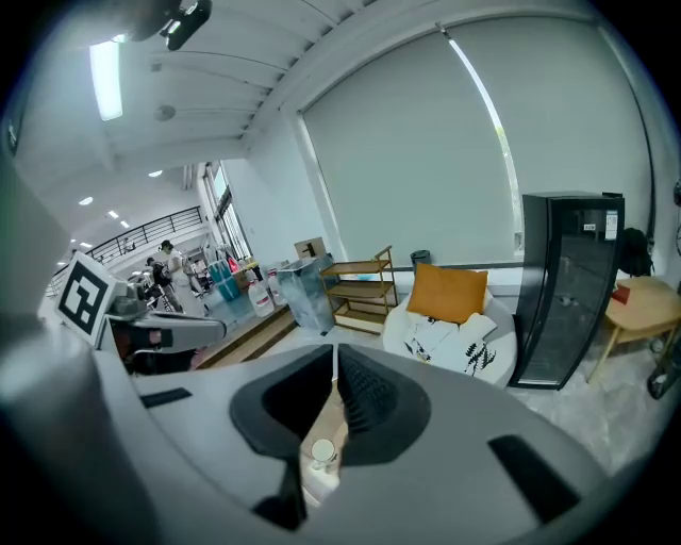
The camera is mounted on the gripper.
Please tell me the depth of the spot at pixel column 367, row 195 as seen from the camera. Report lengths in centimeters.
~149.8 cm
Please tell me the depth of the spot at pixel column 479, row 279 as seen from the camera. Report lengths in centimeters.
~89.3 cm
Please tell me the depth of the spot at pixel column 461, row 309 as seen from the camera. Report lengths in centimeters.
~92.0 cm
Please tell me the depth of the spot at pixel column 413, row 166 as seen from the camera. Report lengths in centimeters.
~114.1 cm
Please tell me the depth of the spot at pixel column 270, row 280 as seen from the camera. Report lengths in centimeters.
~225.4 cm
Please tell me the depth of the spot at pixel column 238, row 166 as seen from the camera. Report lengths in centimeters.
~231.2 cm
